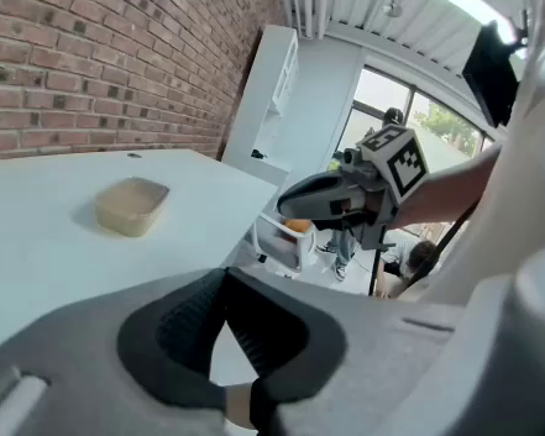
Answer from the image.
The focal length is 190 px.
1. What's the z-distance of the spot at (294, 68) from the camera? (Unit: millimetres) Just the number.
1670
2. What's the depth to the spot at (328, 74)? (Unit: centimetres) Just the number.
220.1
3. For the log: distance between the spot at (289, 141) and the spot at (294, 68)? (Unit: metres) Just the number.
1.057
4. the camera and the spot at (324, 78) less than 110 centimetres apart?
no
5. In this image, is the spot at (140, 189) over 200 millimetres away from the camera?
yes
